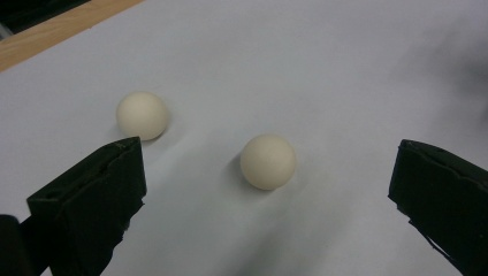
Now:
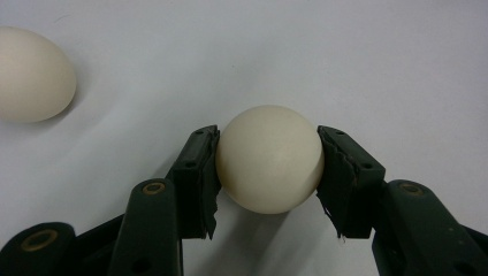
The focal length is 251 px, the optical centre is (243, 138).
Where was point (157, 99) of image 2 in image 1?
[210, 132]
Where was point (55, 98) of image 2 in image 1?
[159, 127]
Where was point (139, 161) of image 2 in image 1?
[199, 166]
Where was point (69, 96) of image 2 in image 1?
[164, 127]
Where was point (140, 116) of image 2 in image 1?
[200, 141]
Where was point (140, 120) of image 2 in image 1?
[200, 143]
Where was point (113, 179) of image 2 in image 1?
[183, 175]
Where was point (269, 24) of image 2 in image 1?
[279, 93]
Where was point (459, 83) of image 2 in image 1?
[402, 130]
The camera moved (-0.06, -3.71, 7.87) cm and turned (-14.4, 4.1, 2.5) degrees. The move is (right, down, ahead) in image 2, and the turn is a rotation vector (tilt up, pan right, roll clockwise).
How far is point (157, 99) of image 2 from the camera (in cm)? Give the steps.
In image 1: (210, 132)
Lens distortion: small
With the camera's turn undone = (210, 132) rotated by (14.4, -4.1, -2.5) degrees = (188, 69)
Disparity in x = 188 − 157 = 31 px
Pixels from centre = 188 − 243 = -55 px
Depth = (focal length × move right − pixels from centre × move ahead) ÷ disparity = (251 × (-0.06) − (-55) × 7.87) ÷ 31 = (-15.06 − (-432.85)) ÷ 31 = 417.79 ÷ 31 = 13.5 cm
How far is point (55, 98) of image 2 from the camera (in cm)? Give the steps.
In image 1: (159, 127)
Lens distortion: small
With the camera's turn undone = (159, 127) rotated by (14.4, -4.1, -2.5) degrees = (132, 65)
Disparity in x = 132 − 55 = 77 px
Pixels from centre = 132 − 243 = -111 px
Depth = (focal length × move right − pixels from centre × move ahead) ÷ disparity = (251 × (-0.06) − (-111) × 7.87) ÷ 77 = (-15.06 − (-873.57)) ÷ 77 = 858.51 ÷ 77 = 11.1 cm
